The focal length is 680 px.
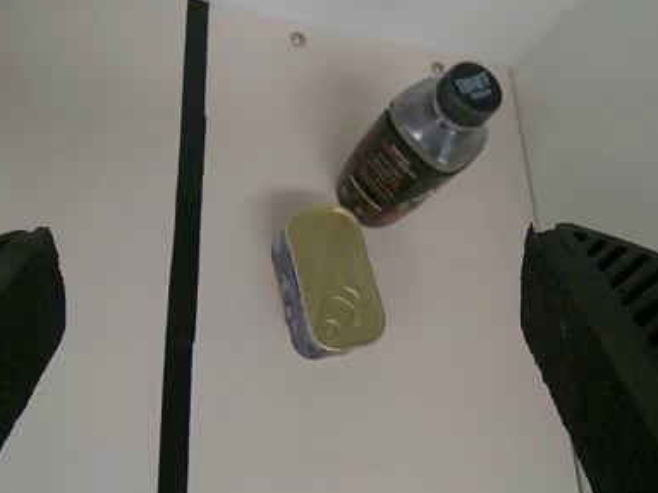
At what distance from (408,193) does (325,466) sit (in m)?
0.194

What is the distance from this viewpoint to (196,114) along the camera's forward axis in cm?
52.5

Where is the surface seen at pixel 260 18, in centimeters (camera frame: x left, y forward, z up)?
(6.0, 58.1, 20.0)

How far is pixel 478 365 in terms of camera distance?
1.759ft

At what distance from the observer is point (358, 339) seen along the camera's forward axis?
45.5 centimetres

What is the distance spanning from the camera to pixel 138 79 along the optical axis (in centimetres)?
51.7

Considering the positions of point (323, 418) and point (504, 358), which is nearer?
point (323, 418)

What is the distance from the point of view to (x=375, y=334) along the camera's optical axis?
46.0 cm

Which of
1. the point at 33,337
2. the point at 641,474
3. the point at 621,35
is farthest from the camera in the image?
the point at 621,35

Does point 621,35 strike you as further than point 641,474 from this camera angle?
Yes

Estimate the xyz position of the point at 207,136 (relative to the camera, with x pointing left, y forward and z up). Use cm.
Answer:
(9.4, 52.1, 8.5)

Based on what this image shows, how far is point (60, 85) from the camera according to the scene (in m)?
0.493

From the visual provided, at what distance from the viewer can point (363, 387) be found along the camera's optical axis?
1.623 ft

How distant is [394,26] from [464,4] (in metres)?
0.066

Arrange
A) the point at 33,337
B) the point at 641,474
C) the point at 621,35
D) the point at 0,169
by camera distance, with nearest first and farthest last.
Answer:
the point at 641,474, the point at 33,337, the point at 0,169, the point at 621,35

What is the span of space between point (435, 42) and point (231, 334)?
0.344 meters

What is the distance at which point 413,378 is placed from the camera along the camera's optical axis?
1.680 ft

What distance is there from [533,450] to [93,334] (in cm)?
33.7

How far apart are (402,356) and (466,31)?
0.311 meters

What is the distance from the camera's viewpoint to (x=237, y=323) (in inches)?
18.81

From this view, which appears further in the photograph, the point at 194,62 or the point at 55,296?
the point at 194,62

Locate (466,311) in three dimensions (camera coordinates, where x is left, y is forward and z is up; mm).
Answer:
(-111, 550, -52)

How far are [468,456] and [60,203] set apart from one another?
1.123 feet
